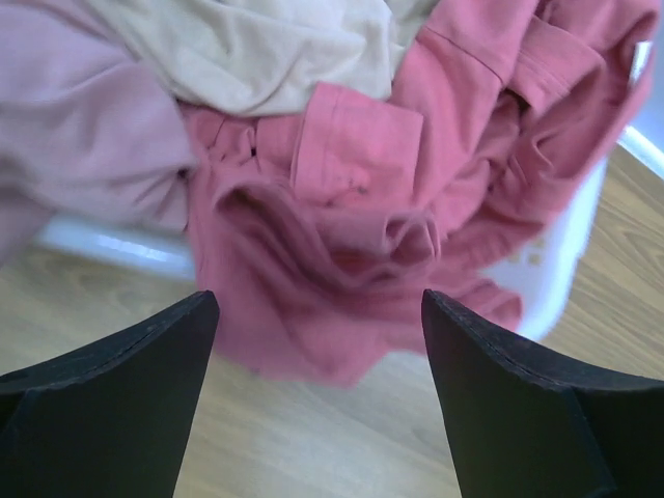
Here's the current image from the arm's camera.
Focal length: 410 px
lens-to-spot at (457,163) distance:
22.4 cm
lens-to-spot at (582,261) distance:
35.2 cm
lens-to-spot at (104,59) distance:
14.0 cm
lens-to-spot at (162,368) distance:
10.5 cm
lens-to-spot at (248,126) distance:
22.3 cm
